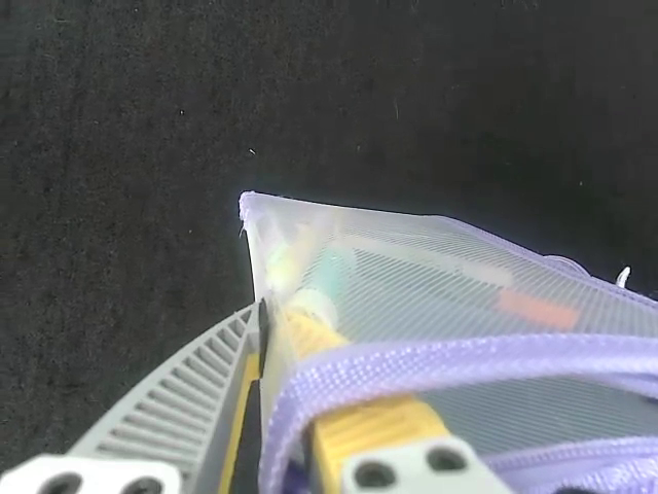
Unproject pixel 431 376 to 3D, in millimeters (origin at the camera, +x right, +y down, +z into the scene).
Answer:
(24, 28, 97)

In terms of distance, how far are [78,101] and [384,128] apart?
17.7cm

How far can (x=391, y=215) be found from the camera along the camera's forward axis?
0.939 feet

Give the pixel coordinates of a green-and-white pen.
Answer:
[329, 278]

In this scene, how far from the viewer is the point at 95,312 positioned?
271mm

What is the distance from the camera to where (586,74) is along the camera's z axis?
305mm

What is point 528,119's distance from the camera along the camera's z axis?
301 millimetres

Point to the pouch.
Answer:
(442, 298)

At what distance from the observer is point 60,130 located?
263 mm

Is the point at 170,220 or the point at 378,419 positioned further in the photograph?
the point at 170,220

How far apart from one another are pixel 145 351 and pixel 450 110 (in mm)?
236

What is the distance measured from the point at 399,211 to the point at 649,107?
7.35 inches

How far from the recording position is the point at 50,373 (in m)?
0.270

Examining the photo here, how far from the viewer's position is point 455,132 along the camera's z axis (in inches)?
11.61

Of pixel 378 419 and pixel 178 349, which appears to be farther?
pixel 178 349

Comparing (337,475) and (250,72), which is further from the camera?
(250,72)

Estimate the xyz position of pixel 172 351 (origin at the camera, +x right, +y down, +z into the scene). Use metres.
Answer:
(-0.086, 0.066, 0.278)

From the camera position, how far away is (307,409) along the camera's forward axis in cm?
9.0

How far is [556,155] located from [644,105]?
2.87 inches
